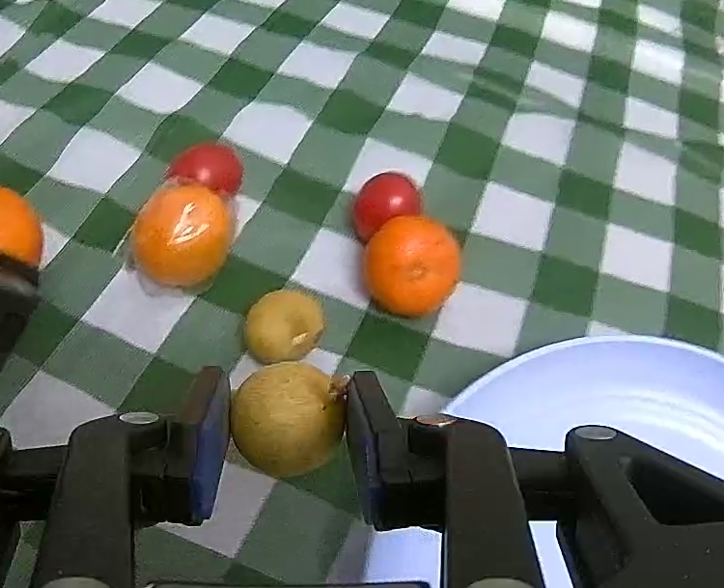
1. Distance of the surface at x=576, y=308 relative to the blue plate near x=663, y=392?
2.2 inches
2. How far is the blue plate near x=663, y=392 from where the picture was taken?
10.2 inches
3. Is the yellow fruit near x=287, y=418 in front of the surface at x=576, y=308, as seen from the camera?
yep
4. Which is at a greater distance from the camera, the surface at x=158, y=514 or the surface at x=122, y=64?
the surface at x=122, y=64
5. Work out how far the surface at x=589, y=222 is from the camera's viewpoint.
12.9 inches
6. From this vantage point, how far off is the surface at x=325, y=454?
5.5 inches
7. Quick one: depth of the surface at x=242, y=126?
13.2 inches
